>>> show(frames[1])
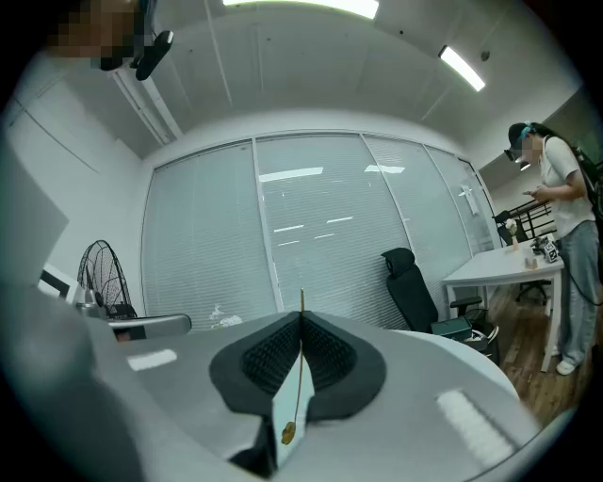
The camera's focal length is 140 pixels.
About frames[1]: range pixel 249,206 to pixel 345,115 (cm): 158
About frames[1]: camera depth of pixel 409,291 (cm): 74
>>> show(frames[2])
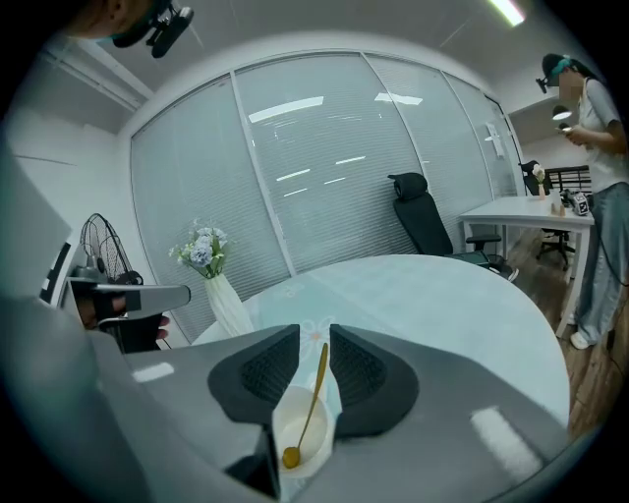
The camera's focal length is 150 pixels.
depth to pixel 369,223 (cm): 87
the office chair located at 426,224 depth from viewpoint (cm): 73
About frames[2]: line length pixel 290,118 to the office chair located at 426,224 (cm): 104
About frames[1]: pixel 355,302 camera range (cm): 86
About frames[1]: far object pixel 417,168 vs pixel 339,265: pixel 417,168
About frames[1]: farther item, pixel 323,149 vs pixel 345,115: pixel 345,115
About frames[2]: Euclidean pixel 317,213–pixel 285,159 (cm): 38
